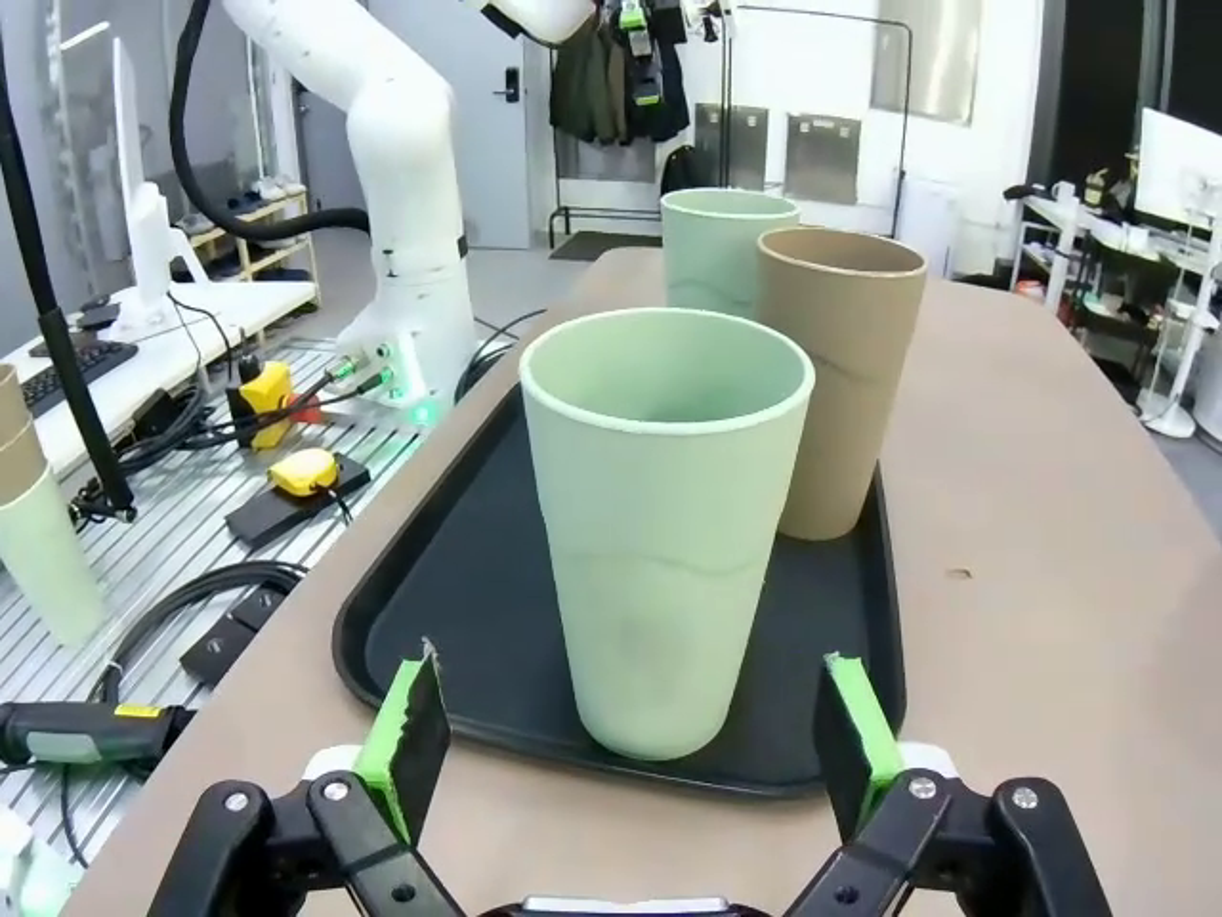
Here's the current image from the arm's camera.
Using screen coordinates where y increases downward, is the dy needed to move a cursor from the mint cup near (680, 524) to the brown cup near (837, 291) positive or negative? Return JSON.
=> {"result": "negative"}
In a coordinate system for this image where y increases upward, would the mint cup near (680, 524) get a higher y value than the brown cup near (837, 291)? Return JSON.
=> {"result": "no"}
